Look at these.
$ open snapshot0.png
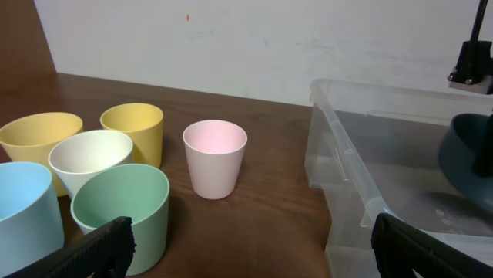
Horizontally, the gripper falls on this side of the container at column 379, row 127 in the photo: left
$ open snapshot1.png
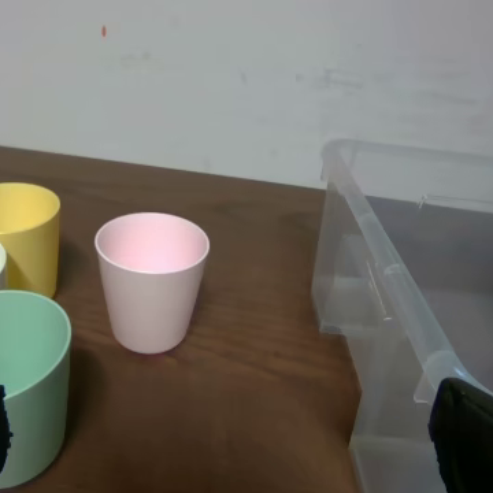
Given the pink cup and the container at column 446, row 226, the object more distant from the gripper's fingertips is the container.
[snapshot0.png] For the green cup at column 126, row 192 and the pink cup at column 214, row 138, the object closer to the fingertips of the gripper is the green cup.
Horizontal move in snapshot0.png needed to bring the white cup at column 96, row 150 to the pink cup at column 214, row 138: right.
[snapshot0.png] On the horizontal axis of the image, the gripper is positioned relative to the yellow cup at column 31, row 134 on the right.
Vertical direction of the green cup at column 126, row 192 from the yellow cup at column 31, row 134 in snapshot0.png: down
